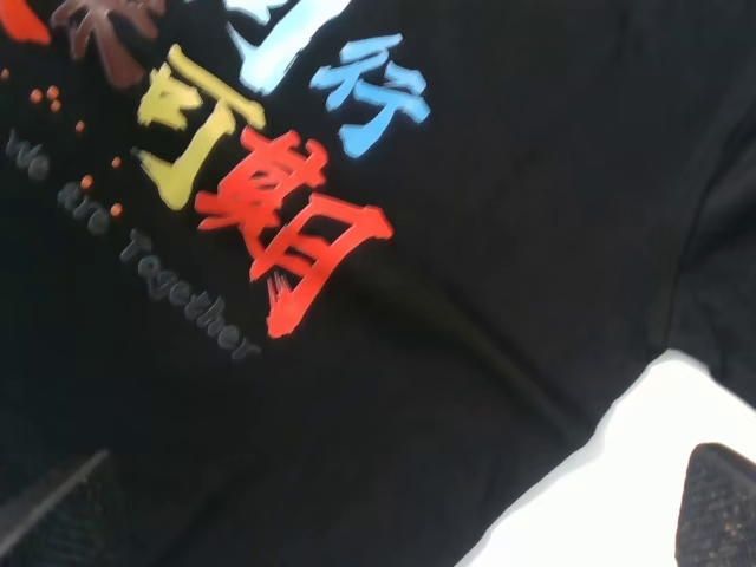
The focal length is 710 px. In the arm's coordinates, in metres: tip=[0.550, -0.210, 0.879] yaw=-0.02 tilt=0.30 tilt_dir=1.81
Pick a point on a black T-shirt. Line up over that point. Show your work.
Black T-shirt: at (347, 259)
Spot straight below the gripper: (418, 329)
Error right in the picture ≈ -0.027 m
Error up in the picture ≈ 0.026 m
Picture right, in the arm's axes = (cos(yaw), sin(yaw)) = (cos(-0.02), sin(-0.02)) = (1.000, -0.020)
Picture up, in the arm's axes = (-sin(yaw), cos(yaw)) = (0.020, 1.000)
Move = error right * picture right + error up * picture up = -0.027 * (1.000, -0.020) + 0.026 * (0.020, 1.000) = (-0.026, 0.027) m
Goal = tip + move = (0.550, -0.210) + (-0.026, 0.027) = (0.524, -0.183) m
Distance to move = sqrt((-0.026)^2 + 0.027^2) = 0.037 m
Already lined up (within 0.02 m)? 0.037 >= 0.02, so no
